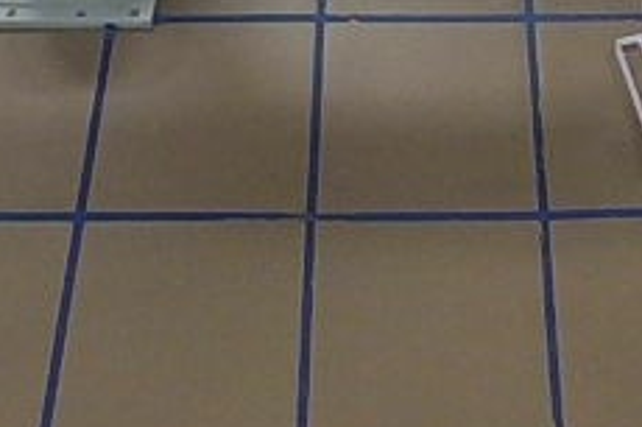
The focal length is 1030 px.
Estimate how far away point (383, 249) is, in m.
1.047
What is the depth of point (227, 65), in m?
1.153
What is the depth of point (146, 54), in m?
1.161
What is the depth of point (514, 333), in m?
1.001
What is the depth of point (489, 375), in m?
0.982
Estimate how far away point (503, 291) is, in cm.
102.4
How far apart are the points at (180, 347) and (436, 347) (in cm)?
24.9
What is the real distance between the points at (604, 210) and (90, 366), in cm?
53.0
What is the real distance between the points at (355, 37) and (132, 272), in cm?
35.0
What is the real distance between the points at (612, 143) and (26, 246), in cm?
61.7
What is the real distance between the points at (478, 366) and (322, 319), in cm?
15.9
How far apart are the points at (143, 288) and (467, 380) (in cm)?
33.4
